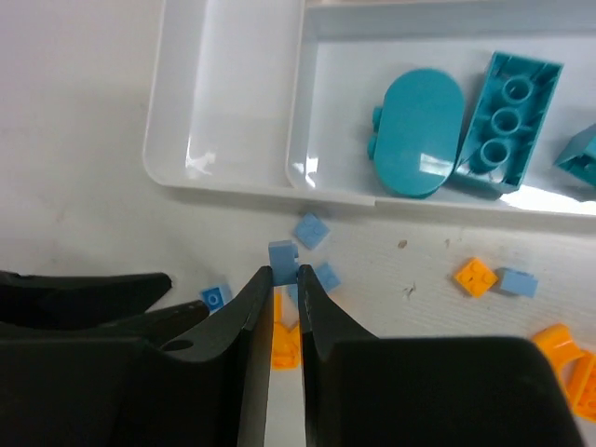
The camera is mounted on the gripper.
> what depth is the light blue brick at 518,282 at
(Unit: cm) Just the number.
18.4
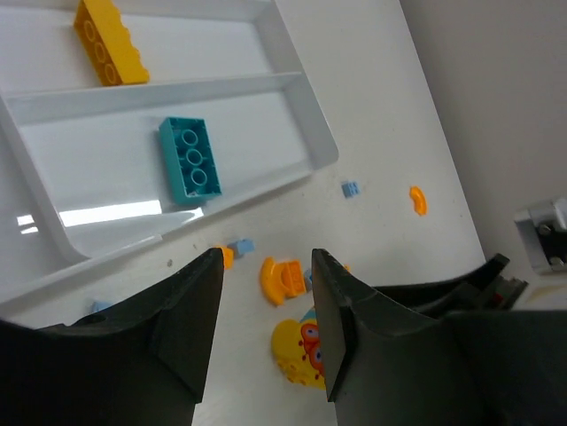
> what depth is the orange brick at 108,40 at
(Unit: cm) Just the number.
23.2
